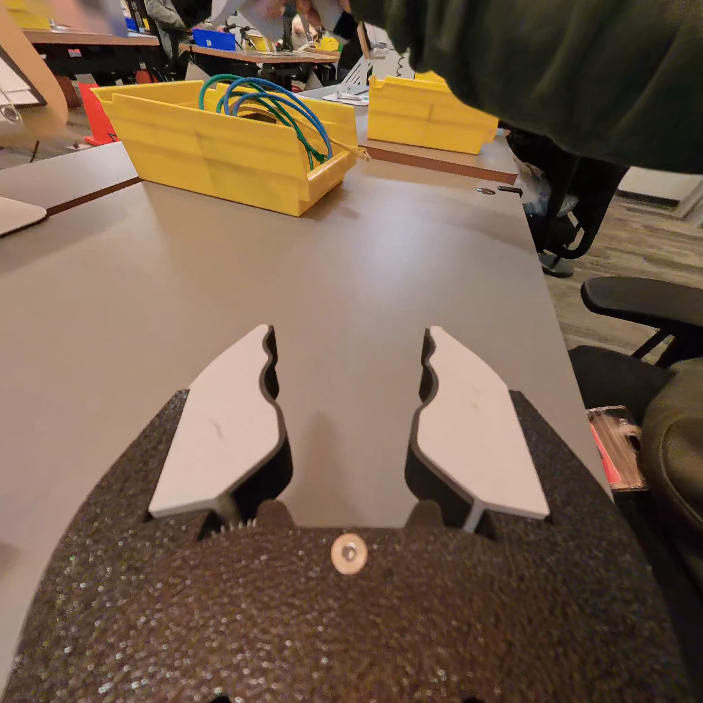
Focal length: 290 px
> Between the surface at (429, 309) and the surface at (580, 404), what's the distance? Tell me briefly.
Straight line: 14.5 cm.
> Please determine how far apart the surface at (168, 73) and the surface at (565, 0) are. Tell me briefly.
Estimated: 482.0 cm.
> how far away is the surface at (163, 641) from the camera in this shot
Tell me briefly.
The depth is 4.0 cm.
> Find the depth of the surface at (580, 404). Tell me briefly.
22.6 cm.
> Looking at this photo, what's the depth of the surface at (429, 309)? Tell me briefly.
That's 29.3 cm.
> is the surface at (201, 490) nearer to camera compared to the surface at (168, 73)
Yes.
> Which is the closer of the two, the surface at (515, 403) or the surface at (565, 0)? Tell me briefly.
The surface at (515, 403) is closer to the camera.
